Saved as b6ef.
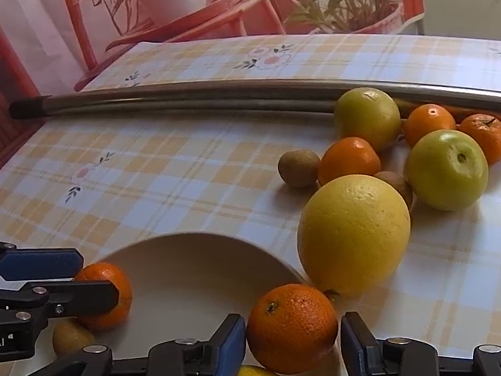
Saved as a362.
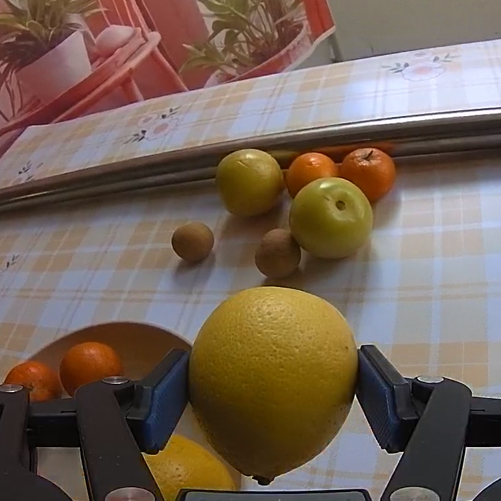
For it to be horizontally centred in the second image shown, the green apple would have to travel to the left.
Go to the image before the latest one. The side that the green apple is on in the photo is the right.
